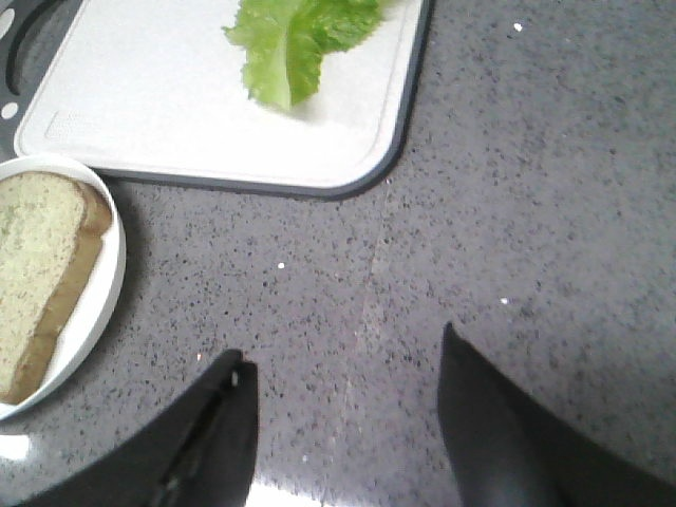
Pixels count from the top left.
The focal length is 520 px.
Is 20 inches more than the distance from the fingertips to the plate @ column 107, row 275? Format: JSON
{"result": true}
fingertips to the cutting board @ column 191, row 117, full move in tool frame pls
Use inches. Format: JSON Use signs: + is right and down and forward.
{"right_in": -4.2, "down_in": -0.9, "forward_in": 10.9}
